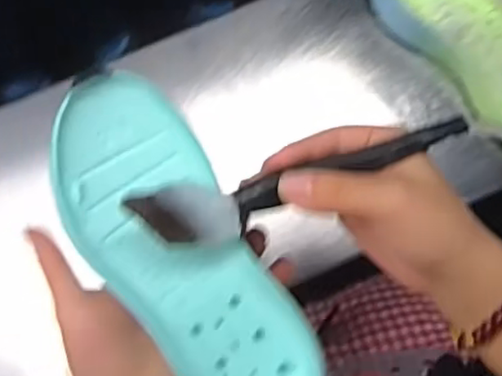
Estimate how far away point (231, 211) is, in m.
0.312
